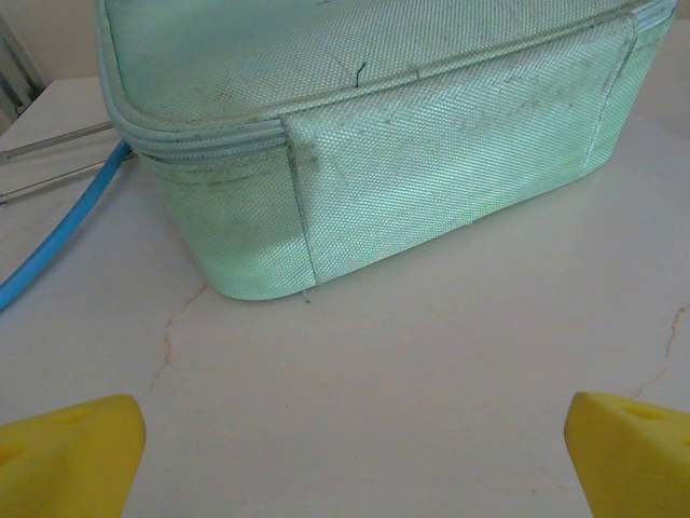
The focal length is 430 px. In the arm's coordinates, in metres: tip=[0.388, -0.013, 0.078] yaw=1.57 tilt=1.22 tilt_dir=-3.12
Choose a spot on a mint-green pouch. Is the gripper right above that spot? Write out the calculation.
Mint-green pouch: at (317, 137)
Where the gripper would land: (364, 498)
Offset right in the picture ~ -0.010 m
Offset up in the picture ~ 0.090 m
Picture right, in the arm's axes = (cos(yaw), sin(yaw)) = (cos(1.57), sin(1.57)) = (0.001, 1.000)
Picture up, in the arm's axes = (-sin(yaw), cos(yaw)) = (-1.000, 0.001)
Move = offset right * picture right + offset up * picture up = -0.010 * (0.001, 1.000) + 0.090 * (-1.000, 0.001) = (-0.090, -0.010) m
Goal = tip + move = (0.388, -0.013) + (-0.090, -0.010) = (0.298, -0.023) m
Distance to move = sqrt((-0.090)**2 + (-0.010)**2) = 0.091 m
Lined up (within 0.02 m)? 0.091 >= 0.02, so no
